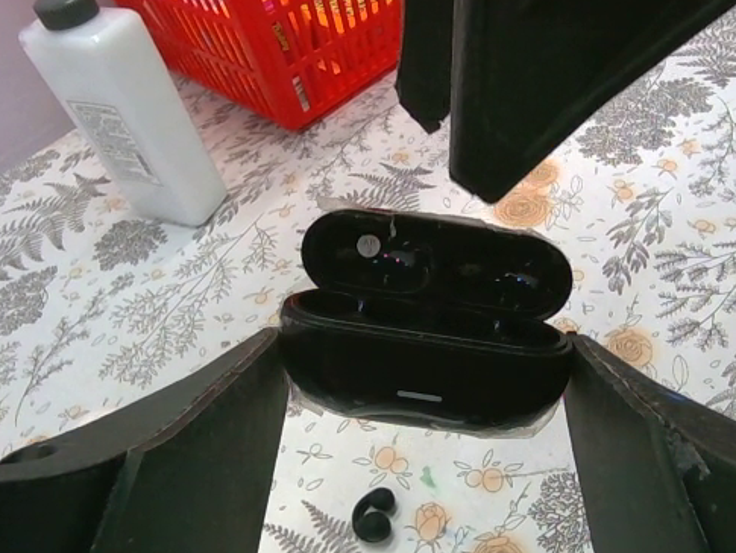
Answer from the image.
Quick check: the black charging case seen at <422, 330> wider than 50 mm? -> Yep.
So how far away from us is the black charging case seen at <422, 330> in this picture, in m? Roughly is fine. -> It's roughly 0.13 m from the lens.
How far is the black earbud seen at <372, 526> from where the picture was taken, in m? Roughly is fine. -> Looks like 0.30 m.
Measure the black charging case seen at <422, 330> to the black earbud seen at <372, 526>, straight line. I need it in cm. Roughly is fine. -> My estimate is 20 cm.
